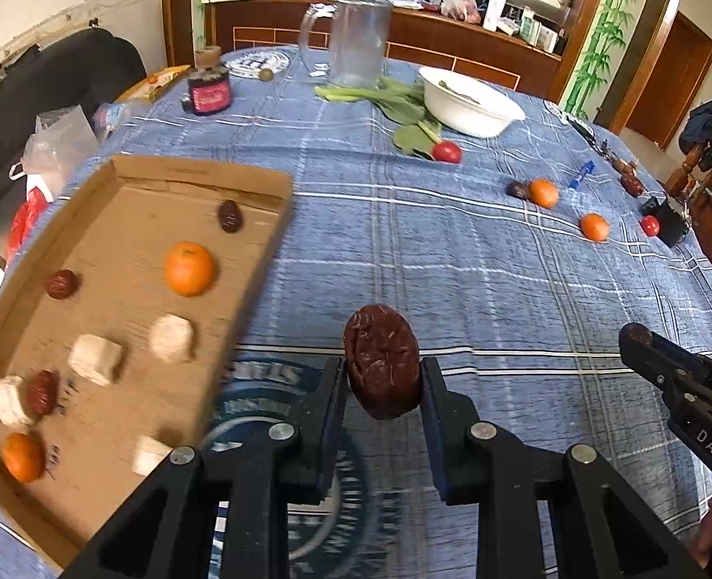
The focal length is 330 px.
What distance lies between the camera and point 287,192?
22.9 centimetres

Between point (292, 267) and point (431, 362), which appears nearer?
point (431, 362)

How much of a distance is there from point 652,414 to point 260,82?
0.634m

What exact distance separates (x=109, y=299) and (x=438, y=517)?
0.259 m

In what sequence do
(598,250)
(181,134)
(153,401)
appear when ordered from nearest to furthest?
(153,401), (598,250), (181,134)

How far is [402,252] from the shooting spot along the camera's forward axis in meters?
0.255

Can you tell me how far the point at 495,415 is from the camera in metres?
0.185

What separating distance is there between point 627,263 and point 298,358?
34.6 cm

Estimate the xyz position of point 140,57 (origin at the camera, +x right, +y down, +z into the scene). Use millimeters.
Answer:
(-881, -894, 872)

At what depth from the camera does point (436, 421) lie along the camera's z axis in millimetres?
83

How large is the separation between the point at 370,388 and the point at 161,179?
27.1 cm

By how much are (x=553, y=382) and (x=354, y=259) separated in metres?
0.172

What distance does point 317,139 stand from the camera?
298mm

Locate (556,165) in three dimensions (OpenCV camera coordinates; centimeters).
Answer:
(27.9, -17.4, 38.3)

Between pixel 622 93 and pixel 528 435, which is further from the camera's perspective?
pixel 622 93

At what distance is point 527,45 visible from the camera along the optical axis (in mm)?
663

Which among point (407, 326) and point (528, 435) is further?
point (528, 435)

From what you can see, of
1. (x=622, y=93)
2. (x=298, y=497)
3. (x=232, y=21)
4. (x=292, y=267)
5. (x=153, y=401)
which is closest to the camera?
(x=298, y=497)

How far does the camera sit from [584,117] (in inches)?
34.59

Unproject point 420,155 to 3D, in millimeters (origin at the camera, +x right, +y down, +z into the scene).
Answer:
(66, -139, 320)

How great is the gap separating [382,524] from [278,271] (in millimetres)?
177

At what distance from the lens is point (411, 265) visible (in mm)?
248

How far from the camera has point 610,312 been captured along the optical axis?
24.0 centimetres
